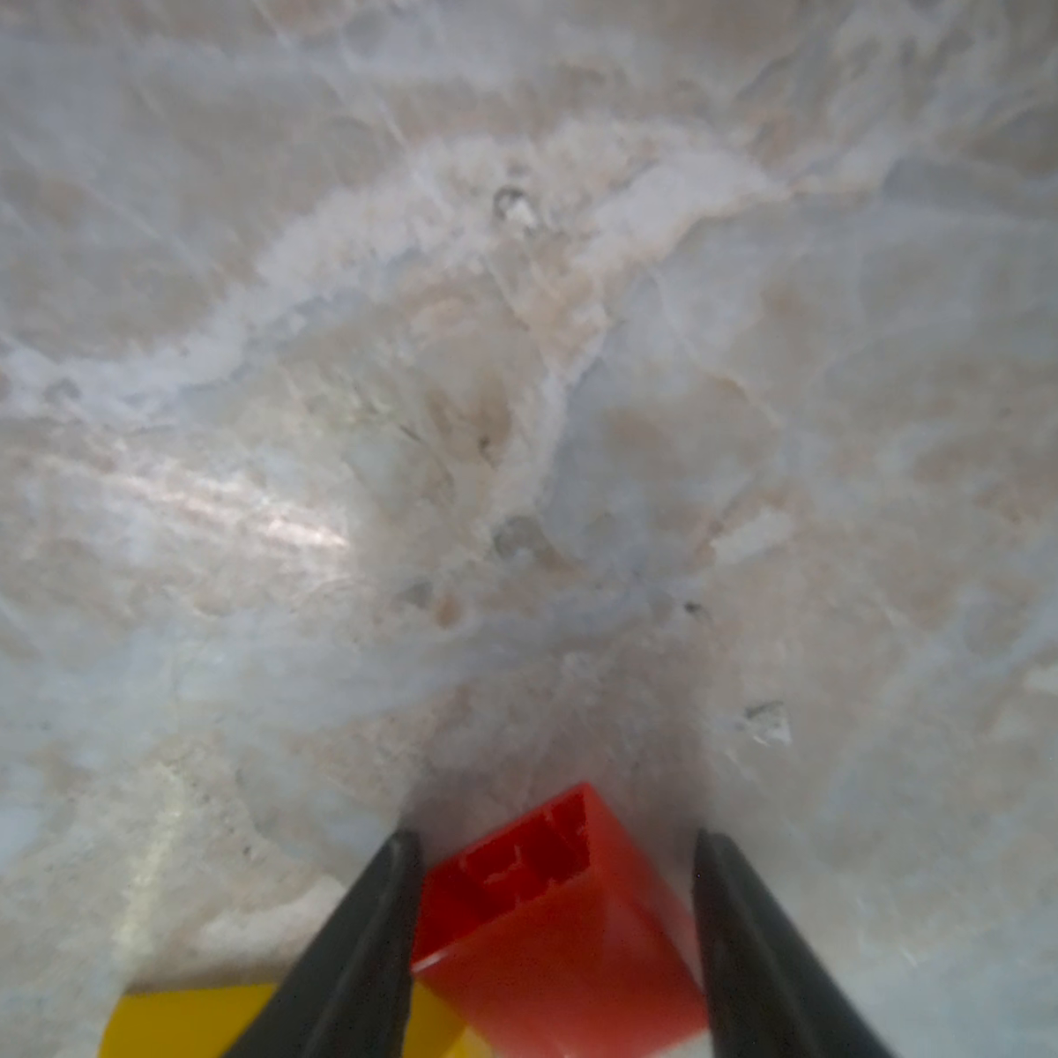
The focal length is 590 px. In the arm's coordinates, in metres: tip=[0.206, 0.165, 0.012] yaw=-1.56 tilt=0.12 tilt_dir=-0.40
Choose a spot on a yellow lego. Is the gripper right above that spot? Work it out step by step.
Yellow lego: at (169, 1022)
Spot straight below the gripper: (554, 869)
Error right in the image ≈ -0.064 m
Error up in the image ≈ -0.025 m
Image right, in the arm's axes = (cos(yaw), sin(yaw)) = (cos(-1.56), sin(-1.56)) = (0.011, -1.000)
Image up, in the arm's axes = (-sin(yaw), cos(yaw)) = (1.000, 0.011)
Move = error right × image right + error up × image up = -0.064 × (0.011, -1.000) + (-0.025) × (1.000, 0.011) = (-0.026, 0.064) m
Target = tip + move = (0.206, 0.165) + (-0.026, 0.064) = (0.180, 0.229) m
Distance to move = √((-0.026)² + 0.064²) = 0.069 m
Lined up (within 0.02 m)? 0.069 ≥ 0.02, so no
